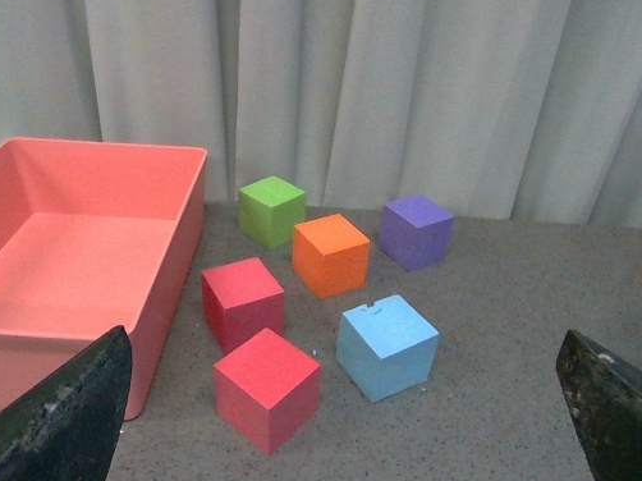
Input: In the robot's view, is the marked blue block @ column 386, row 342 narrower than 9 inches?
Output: yep
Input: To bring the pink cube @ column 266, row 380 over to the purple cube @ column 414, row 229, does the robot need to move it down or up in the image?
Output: up
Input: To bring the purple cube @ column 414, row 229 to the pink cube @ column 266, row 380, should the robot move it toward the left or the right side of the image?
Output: left
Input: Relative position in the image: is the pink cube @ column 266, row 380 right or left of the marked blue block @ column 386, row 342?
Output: left
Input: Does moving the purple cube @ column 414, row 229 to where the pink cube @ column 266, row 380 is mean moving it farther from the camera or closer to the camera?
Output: closer
